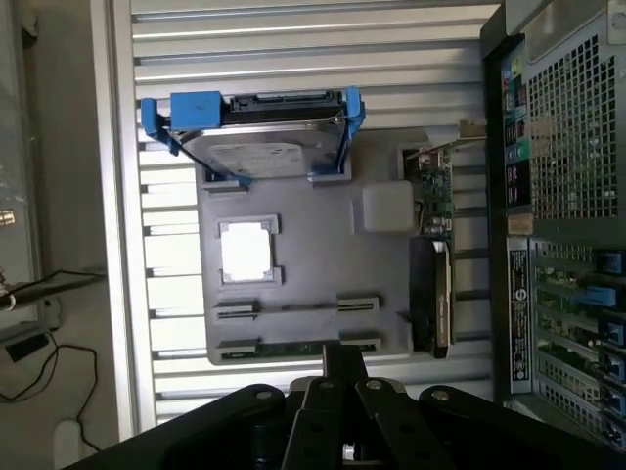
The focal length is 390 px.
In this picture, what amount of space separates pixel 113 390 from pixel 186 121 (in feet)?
4.362

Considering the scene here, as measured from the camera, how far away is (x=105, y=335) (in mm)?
1252

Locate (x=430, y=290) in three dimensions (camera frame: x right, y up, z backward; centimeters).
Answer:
(9.0, -3.8, -29.1)

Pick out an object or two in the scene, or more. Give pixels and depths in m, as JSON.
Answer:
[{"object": "grey moulded parts tray", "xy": [313, 264], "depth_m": 0.356}, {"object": "ram", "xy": [284, 348], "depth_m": 0.352}]

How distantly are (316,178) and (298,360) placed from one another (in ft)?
0.563

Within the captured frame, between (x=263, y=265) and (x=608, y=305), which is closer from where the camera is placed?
(x=608, y=305)

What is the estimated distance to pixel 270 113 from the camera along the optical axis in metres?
0.207

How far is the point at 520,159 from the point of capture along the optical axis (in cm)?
31.8

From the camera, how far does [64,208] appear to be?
123.3cm

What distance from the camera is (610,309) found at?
0.751ft

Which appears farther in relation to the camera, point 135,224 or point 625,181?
point 135,224

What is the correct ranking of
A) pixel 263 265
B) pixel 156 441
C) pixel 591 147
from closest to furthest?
1. pixel 156 441
2. pixel 591 147
3. pixel 263 265

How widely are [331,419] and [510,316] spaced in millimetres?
315

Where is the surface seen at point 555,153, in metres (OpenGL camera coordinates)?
(0.176, 0.062, -0.276)

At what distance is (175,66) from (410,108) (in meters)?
0.228

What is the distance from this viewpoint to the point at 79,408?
1.262 meters

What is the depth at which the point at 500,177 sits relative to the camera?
34.5cm

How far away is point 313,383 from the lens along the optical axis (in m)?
0.110
